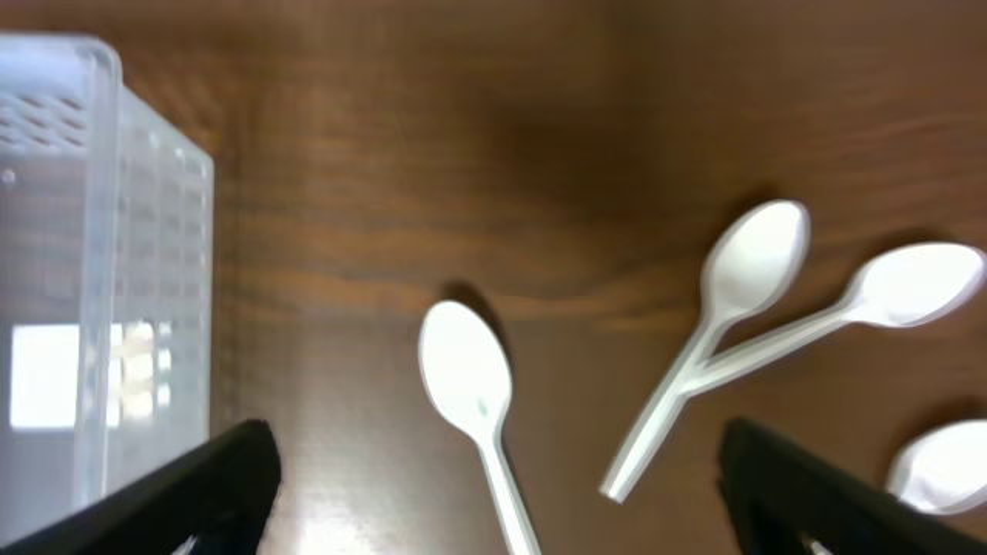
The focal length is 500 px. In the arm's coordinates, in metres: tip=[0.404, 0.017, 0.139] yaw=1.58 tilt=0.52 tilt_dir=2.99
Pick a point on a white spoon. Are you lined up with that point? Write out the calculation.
White spoon: at (919, 279)
Spot straight below the gripper: (461, 374)
Offset right in the image ≈ 0.235 m
Offset up in the image ≈ 0.048 m
Image right, in the arm's axes = (cos(yaw), sin(yaw)) = (cos(1.58), sin(1.58)) = (-0.009, 1.000)
Image up, in the arm's axes = (-sin(yaw), cos(yaw)) = (-1.000, -0.009)
Move = offset right × image right + offset up × image up = 0.235 × (-0.009, 1.000) + 0.048 × (-1.000, -0.009) = (-0.050, 0.235) m
New position = tip + move = (0.404, 0.017) + (-0.050, 0.235) = (0.354, 0.252) m
Length of the move = √((-0.050)² + 0.235²) = 0.240 m
Lined up (within 0.02 m)? 0.240 ≥ 0.02, so no
